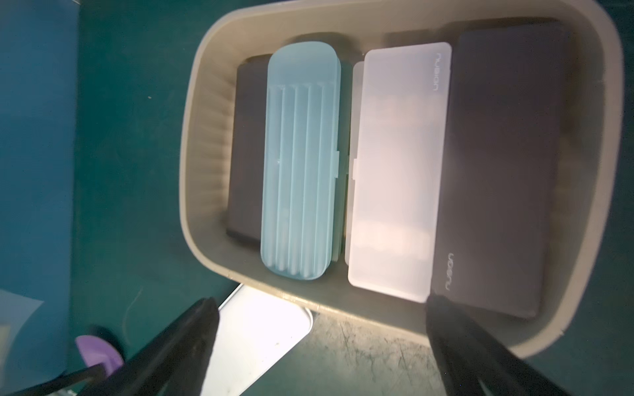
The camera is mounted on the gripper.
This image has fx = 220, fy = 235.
Operator: What is the fingertip distance to the frosted translucent case at pixel (395,170)? Report lengths in centimetres. Number only.
Robot: 15
Operator: My fingers vs the ribbed pale blue case at pixel (298,165): how far apart, left to right? Report lengths in centimetres. Number only. Count right as positive.
Robot: -2
Operator: Distance the end effector must still advance to draw level with the ribbed pale blue case at pixel (298,165)? Report lengths in centimetres. Number only.
Robot: 15
